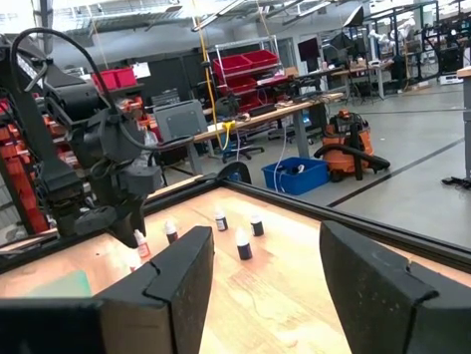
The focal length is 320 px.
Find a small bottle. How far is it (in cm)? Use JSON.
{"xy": [142, 245], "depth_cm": 54.8}
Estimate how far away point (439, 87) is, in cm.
581.0
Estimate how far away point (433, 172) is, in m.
2.670
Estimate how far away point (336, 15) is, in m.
5.468
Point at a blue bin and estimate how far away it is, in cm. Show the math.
Location: (296, 184)
Opposite edges: (267, 185), (326, 165)
Span in the image = √((326 - 267)² + (185 - 165)²) = 62 px
Physical span ≈ 56.3 cm
Distance from the camera = focal length × physical span / span in the image = 320 × 56.3 / 62 = 290.6 cm
